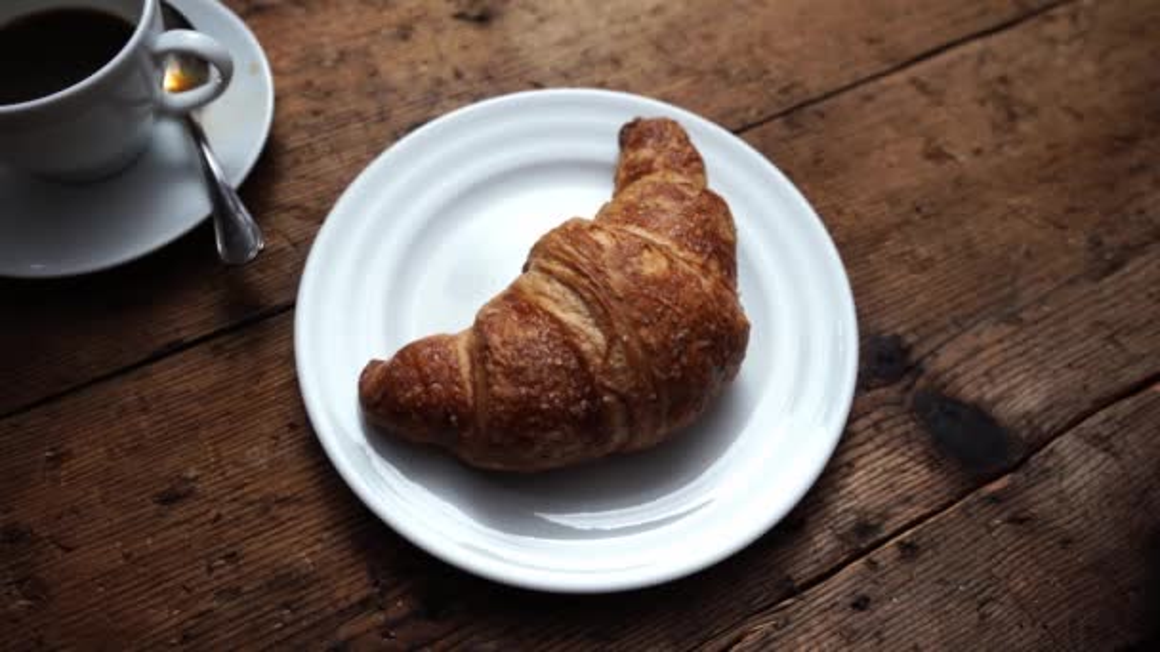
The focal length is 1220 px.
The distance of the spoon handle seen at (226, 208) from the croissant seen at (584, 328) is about fifteen centimetres.
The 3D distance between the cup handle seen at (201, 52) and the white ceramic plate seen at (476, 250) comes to thirteen centimetres.
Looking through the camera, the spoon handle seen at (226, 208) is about forty-seven centimetres away.
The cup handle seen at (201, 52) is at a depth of forty-six centimetres.
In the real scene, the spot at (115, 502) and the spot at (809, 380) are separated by twenty-six centimetres, point to point.
